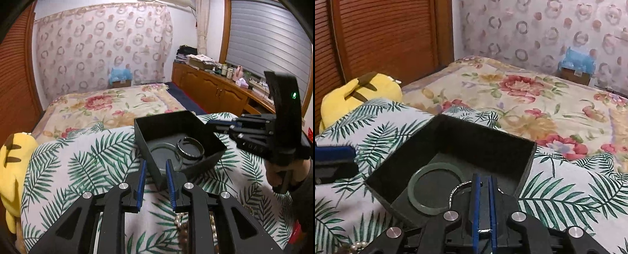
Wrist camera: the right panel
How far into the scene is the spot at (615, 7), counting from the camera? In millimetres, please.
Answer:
It's roughly 1038mm from the lens.
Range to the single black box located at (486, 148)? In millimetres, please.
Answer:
Around 210mm.
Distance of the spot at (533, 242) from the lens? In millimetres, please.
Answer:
I'd estimate 59mm.
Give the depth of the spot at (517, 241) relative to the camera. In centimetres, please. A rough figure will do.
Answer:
I'd estimate 6cm.
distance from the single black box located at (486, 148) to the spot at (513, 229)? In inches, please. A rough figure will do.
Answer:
Roughly 6in.
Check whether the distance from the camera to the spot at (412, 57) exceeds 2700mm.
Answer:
Nope
